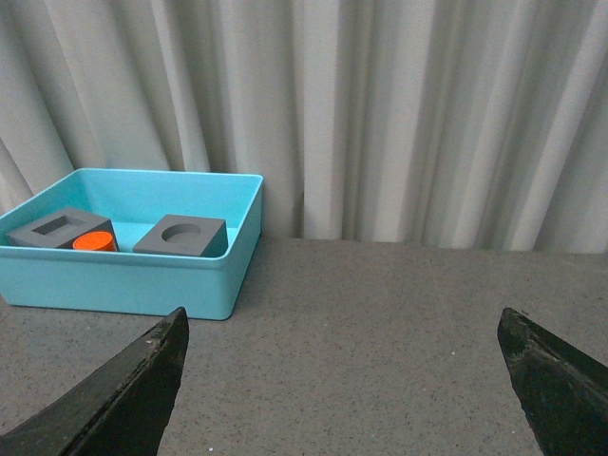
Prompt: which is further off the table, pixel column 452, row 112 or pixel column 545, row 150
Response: pixel column 452, row 112

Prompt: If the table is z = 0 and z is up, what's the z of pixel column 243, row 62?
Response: about 276 mm

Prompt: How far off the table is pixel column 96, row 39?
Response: about 305 mm

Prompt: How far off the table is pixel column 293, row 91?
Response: about 233 mm

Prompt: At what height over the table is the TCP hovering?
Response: about 268 mm

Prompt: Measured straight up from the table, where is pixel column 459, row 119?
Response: about 198 mm

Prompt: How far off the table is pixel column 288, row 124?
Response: about 184 mm

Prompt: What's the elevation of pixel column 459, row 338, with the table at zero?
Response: about 0 mm

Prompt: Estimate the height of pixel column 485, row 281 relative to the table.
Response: about 0 mm

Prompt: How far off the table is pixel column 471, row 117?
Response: about 207 mm

